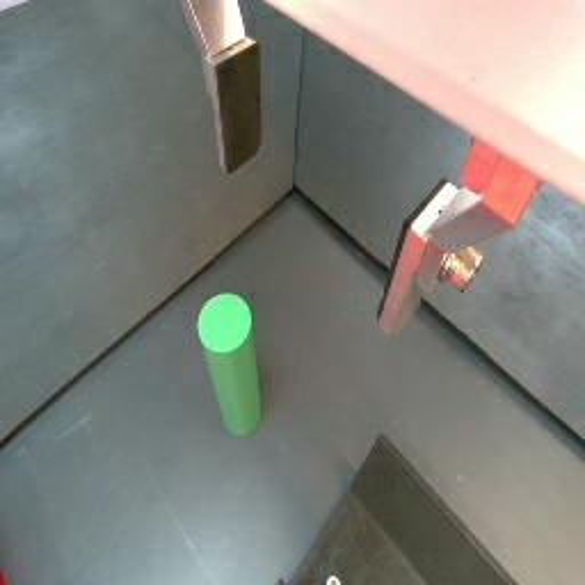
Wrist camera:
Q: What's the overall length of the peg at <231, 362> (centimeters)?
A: The true length of the peg at <231, 362>, not its pixel size, is 10.1 centimeters.
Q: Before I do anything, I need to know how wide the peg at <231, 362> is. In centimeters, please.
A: The peg at <231, 362> is approximately 3.0 centimeters in width.
